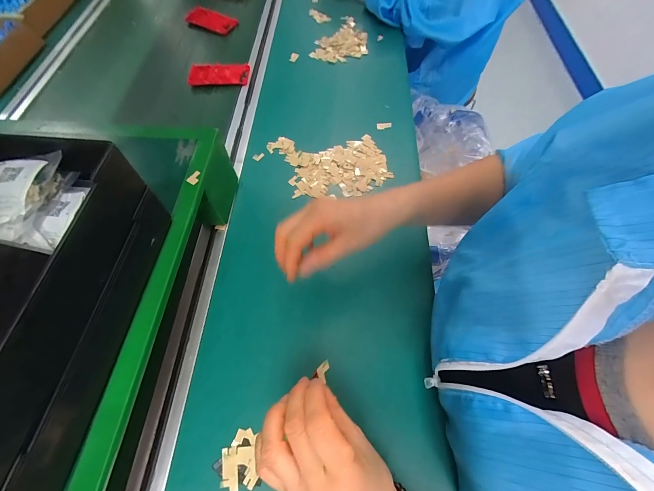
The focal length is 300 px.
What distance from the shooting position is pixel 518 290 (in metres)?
0.237

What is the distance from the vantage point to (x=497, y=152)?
0.376 meters

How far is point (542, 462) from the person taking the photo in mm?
190

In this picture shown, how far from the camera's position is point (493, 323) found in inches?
9.59

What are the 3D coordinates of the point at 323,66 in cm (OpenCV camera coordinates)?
(-0.8, -39.4, 66.7)

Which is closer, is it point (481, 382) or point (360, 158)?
point (481, 382)

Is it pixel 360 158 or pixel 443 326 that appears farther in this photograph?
pixel 360 158

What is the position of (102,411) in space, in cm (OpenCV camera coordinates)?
(-18.5, 13.7, 25.0)

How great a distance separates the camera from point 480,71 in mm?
878

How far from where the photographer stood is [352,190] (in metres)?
0.492

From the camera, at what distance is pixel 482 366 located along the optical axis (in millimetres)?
226

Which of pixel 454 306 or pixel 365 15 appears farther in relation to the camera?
pixel 365 15

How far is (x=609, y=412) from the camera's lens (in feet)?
0.557

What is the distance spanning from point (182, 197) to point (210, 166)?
2.16 inches

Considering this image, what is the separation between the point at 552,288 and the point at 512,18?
0.847 metres

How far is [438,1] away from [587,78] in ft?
2.076

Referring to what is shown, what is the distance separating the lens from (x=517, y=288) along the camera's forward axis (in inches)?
9.37

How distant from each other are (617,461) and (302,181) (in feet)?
1.474

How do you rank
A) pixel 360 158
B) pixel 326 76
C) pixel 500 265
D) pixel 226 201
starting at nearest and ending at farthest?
1. pixel 500 265
2. pixel 226 201
3. pixel 360 158
4. pixel 326 76

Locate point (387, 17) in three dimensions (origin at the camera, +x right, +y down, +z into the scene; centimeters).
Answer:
(14.1, -53.1, 70.6)

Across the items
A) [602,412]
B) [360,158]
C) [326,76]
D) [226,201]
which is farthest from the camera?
[326,76]

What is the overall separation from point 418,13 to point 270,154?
0.479 metres

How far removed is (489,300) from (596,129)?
0.143 metres
